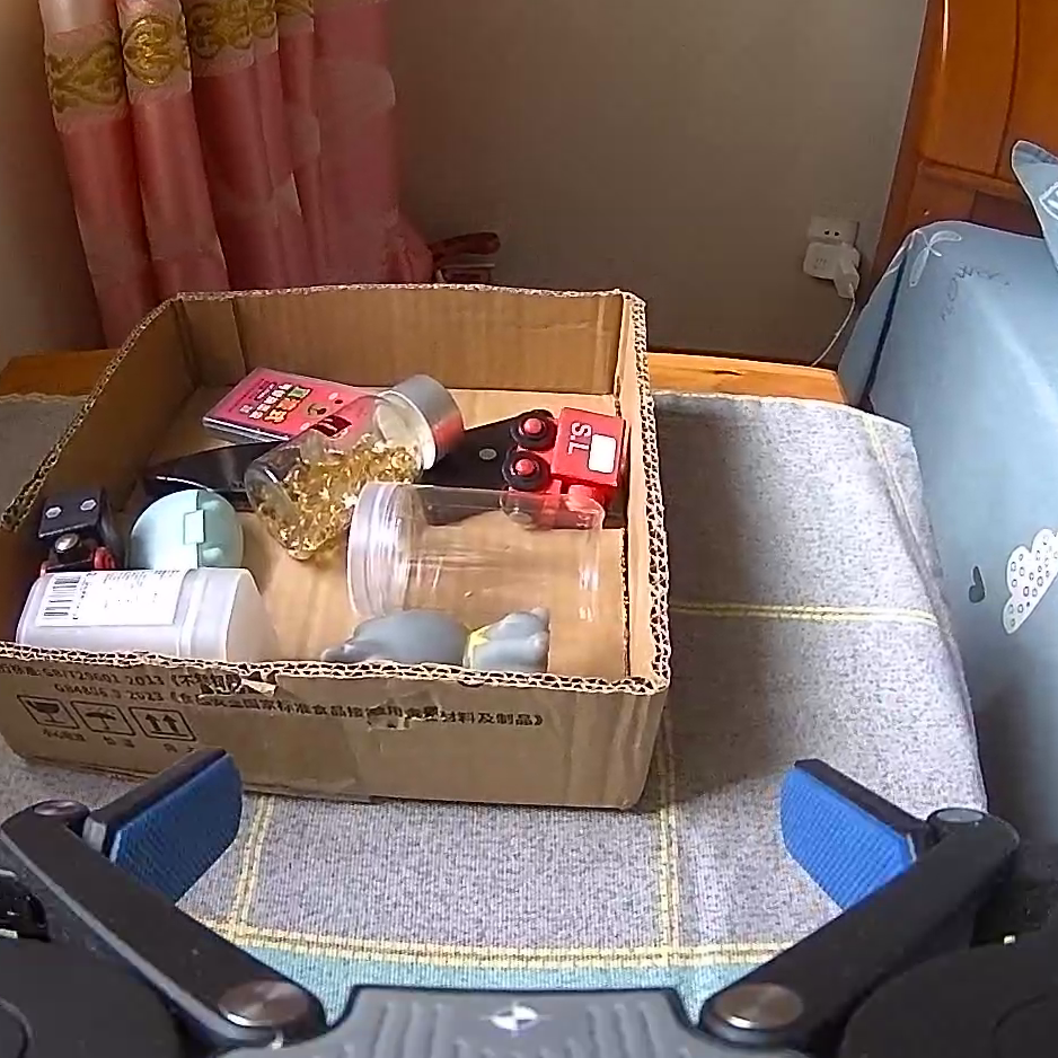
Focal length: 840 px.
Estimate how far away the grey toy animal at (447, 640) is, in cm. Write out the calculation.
Real size: about 6.5 cm
Edges: (346, 640), (548, 640)
Size in the image = 548 - 346 = 202 px
Distance from the camera = focal length * real size / size in the image = 840 * 6.5 / 202 = 27.0 cm
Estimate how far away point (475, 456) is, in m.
0.389
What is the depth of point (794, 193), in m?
1.167
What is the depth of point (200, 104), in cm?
56.3
